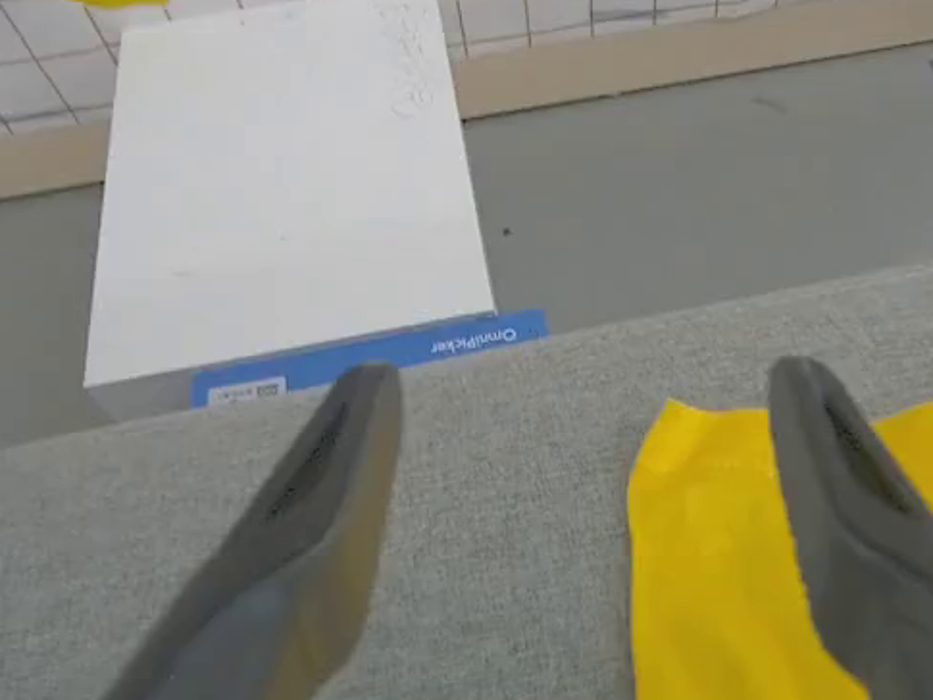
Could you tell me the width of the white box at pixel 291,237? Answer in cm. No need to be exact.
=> 22
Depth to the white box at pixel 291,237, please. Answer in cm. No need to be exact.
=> 55
